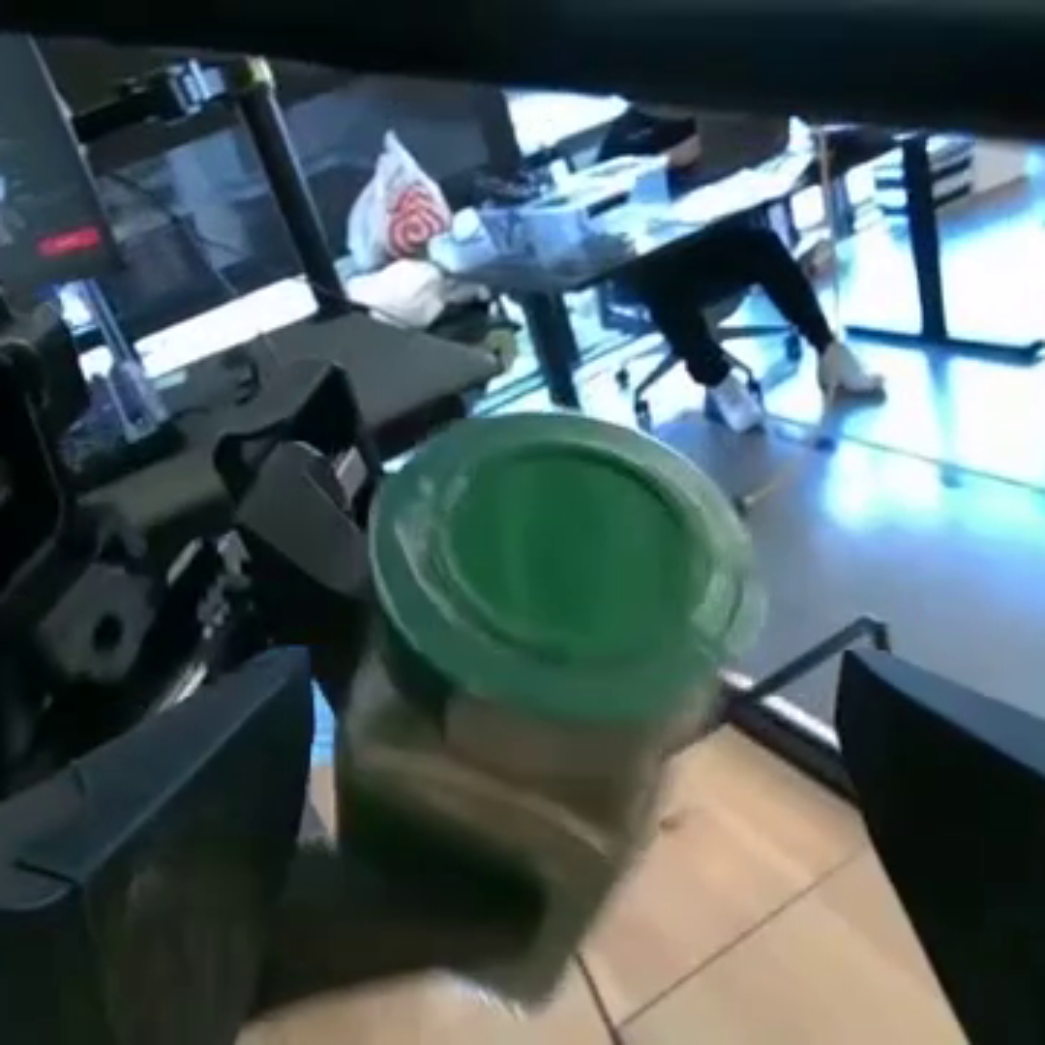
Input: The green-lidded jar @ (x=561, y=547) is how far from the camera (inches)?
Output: 4.3 in
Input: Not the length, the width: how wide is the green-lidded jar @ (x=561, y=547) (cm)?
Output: 3.8 cm
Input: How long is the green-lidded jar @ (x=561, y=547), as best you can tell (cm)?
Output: 6.6 cm
